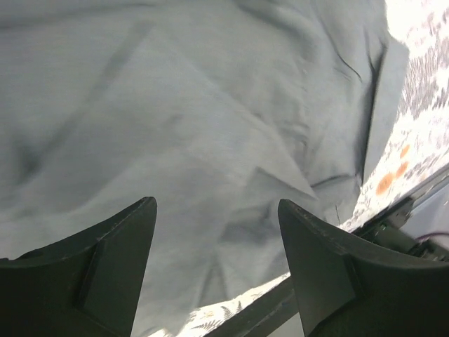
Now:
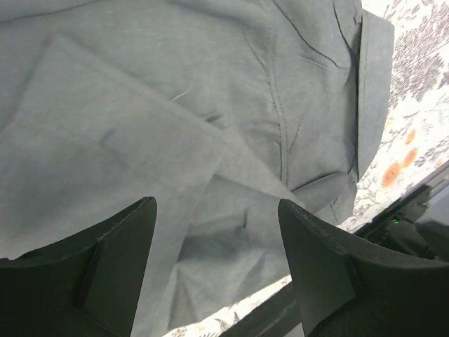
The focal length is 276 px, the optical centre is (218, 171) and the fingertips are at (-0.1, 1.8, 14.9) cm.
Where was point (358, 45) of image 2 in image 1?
[378, 64]
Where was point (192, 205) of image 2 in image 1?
[235, 192]
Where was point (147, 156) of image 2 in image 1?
[204, 142]
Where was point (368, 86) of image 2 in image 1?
[382, 101]
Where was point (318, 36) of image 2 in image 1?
[350, 52]
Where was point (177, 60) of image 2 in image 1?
[238, 59]
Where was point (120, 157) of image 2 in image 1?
[182, 140]
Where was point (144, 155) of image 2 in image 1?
[202, 141]
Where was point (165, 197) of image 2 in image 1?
[214, 183]
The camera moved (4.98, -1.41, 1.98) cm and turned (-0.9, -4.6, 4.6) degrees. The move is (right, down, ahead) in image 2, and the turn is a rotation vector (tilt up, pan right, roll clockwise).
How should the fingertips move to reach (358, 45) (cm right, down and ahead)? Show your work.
Match in image 1: (378, 64)
Lens distortion: small
Without the rotation = (378, 64) rotated by (0.9, 4.6, -4.6) degrees = (400, 39)
Disparity in x = 400 - 358 = 42 px
Pixels from centre = 400 - 218 = 182 px
Depth = (focal length × move right - pixels from centre × move ahead) / disparity = (276 × 4.98 - 182 × 1.98) / 42 = (1374.48 - 360.36) / 42 = 1014.12 / 42 = 24.1 cm
Right of the camera = (x - centre x) × depth / focal length = (358 - 218) × 24.1 / 276 = 12.2 cm
Down from the camera = (y - centre y) × depth / focal length = (45 - 171) × 24.1 / 276 = -11.0 cm
Offset = (right, down, depth) - fingertips = (12.2, -11.0, 24.1) - (-0.1, 1.8, 14.9) = (12.3, -12.8, 9.2) cm
Between the fingers? no
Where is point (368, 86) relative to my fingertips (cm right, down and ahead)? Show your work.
Match in image 1: (382, 101)
Lens distortion: small
Without the rotation = (382, 101) rotated by (0.9, 4.6, -4.6) degrees = (408, 78)
Disparity in x = 408 - 368 = 40 px
Pixels from centre = 408 - 218 = 190 px
Depth = (focal length × move right - pixels from centre × move ahead) / disparity = (276 × 4.98 - 190 × 1.98) / 40 = (1374.48 - 376.2) / 40 = 998.28 / 40 = 25.0 cm
Right of the camera ≈ 13.8 cm
Down from the camera ≈ -7.7 cm
Offset = (right, down, depth) - fingertips = (13.8, -7.7, 25.0) - (-0.1, 1.8, 14.9) = (13.9, -9.5, 10.1) cm
Between the fingers? no
